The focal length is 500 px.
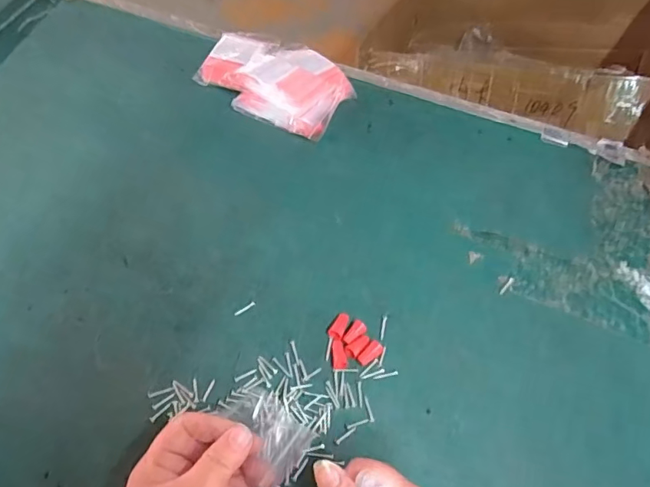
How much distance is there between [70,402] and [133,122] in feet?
1.019

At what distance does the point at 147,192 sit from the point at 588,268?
44.0 centimetres

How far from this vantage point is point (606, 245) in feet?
1.703

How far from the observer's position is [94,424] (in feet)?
1.210

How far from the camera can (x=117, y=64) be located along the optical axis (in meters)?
0.601

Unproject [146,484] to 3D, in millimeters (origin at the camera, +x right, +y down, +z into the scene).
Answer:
(-105, 141, 286)

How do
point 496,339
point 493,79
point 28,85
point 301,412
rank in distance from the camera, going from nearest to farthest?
1. point 301,412
2. point 496,339
3. point 28,85
4. point 493,79

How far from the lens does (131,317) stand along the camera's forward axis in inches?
16.37

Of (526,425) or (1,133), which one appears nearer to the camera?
(526,425)

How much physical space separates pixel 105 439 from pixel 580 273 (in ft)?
1.460

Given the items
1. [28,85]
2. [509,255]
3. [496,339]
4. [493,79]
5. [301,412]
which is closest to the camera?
[301,412]

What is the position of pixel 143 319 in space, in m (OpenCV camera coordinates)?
(-0.155, 0.065, 0.417)

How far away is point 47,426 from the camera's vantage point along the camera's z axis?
364 millimetres

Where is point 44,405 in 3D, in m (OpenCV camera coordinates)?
(-0.218, 0.125, 0.373)

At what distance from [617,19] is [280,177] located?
1.093 metres

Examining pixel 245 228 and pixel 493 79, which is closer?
pixel 245 228

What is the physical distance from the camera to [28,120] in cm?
52.8

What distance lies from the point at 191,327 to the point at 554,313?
32.6cm

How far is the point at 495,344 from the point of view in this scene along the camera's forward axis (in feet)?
1.434

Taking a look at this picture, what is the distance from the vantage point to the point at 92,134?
20.82 inches

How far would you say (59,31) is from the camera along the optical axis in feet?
2.043

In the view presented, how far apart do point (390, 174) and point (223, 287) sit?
216 mm
